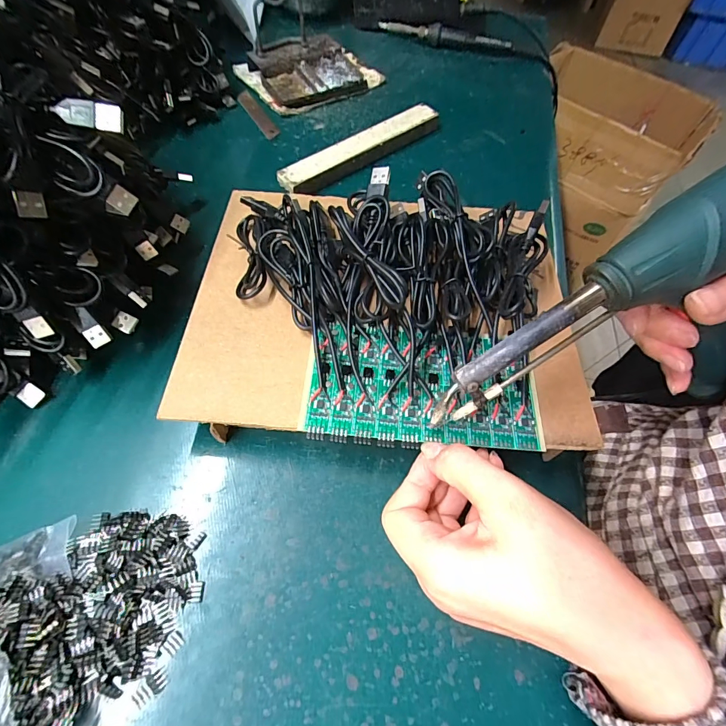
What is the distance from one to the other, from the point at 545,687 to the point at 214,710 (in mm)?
163

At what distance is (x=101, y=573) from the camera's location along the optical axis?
7.75 inches

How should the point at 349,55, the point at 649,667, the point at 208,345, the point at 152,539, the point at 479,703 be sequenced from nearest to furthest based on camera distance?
the point at 649,667, the point at 479,703, the point at 152,539, the point at 208,345, the point at 349,55

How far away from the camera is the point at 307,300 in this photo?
260 mm

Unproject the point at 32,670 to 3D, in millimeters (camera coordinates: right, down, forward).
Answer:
(-149, 139, 171)

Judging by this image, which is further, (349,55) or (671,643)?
(349,55)

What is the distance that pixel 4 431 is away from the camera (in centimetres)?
25.0

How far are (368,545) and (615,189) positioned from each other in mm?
1178

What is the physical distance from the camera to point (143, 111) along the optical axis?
40.3 centimetres

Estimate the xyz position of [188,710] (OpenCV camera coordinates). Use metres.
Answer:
(-0.083, 0.167, 0.181)

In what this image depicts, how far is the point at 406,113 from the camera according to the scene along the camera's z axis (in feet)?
1.439

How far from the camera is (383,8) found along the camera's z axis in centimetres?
55.1

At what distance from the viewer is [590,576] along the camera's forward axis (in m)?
0.148

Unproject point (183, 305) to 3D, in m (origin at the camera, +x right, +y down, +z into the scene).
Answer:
(-0.138, -0.044, 0.303)

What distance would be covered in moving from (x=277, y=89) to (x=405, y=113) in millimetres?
155

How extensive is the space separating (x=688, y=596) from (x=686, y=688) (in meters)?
0.128

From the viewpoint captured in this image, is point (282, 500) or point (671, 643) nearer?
point (671, 643)

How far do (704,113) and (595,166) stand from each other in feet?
1.284

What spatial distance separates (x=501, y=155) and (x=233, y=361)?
384 millimetres

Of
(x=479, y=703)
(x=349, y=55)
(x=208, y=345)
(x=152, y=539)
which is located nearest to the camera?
(x=479, y=703)

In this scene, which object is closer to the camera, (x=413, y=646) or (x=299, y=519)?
(x=413, y=646)

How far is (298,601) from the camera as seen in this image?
8.16 inches

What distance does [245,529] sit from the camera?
0.739 ft
